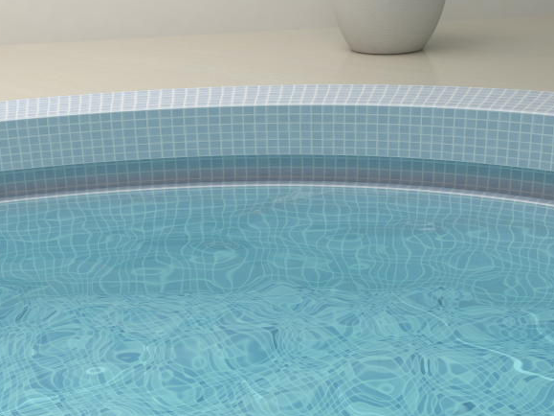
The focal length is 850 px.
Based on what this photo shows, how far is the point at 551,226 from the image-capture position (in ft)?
9.73

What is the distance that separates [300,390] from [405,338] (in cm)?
37

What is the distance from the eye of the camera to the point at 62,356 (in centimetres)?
216

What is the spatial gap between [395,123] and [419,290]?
935mm

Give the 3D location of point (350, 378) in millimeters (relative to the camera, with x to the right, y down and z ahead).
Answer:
(175, 408, 2064)

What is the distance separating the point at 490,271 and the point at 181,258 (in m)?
0.96

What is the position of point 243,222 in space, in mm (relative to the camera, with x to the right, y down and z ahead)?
(-121, 53, 3048)

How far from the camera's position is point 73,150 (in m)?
3.29

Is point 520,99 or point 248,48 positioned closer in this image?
point 520,99

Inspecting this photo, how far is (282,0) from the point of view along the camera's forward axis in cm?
557

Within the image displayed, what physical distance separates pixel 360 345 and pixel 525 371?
0.40 meters

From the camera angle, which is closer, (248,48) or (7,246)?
(7,246)

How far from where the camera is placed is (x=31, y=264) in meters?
2.73

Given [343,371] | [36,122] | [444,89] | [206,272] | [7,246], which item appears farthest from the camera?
[444,89]

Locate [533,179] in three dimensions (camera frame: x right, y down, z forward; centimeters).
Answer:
(94, -10, 325)

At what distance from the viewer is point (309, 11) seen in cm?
561

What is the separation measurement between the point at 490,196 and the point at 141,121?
1.35 m

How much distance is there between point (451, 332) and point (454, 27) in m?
3.58

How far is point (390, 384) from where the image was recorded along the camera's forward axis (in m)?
2.04

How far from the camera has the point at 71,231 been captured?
118 inches

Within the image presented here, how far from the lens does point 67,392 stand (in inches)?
78.8

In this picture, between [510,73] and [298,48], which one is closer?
[510,73]

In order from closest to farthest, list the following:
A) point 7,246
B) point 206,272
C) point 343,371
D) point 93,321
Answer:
point 343,371 → point 93,321 → point 206,272 → point 7,246
